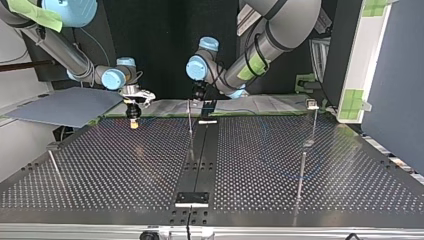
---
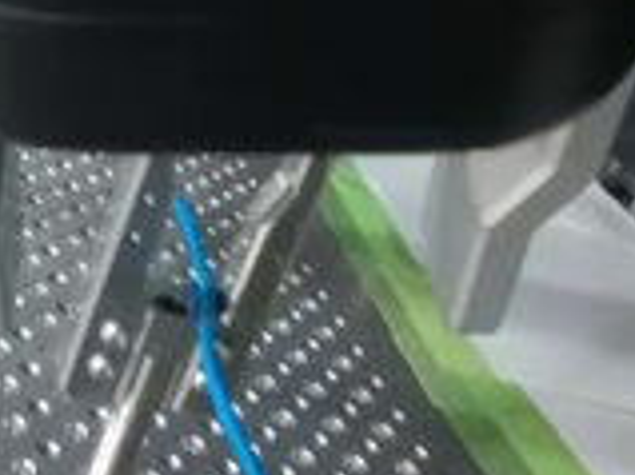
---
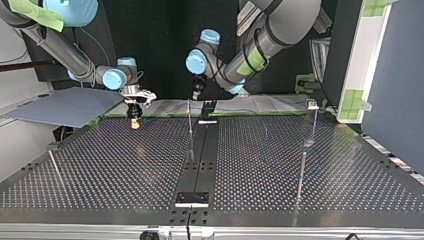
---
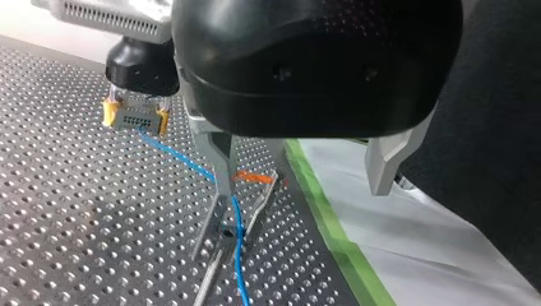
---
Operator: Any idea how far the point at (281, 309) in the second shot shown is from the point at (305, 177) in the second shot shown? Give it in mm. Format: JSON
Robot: {"result_mm": 299}
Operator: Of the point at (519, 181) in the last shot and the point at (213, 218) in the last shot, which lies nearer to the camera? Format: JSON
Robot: {"result": "point at (213, 218) in the last shot"}
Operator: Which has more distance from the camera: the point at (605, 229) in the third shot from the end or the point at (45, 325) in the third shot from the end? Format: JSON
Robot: {"result": "point at (605, 229) in the third shot from the end"}
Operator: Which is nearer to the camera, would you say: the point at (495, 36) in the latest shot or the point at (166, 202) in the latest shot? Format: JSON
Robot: {"result": "point at (166, 202) in the latest shot"}
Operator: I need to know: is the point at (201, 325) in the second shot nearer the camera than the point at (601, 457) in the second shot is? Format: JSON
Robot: {"result": true}
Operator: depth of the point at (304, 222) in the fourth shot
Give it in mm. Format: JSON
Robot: {"result_mm": 508}
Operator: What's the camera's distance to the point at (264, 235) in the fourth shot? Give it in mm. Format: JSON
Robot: {"result_mm": 453}
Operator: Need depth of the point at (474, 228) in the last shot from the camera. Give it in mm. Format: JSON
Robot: {"result_mm": 748}
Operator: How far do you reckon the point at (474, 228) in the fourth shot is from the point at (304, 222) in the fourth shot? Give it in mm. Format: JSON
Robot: {"result_mm": 422}
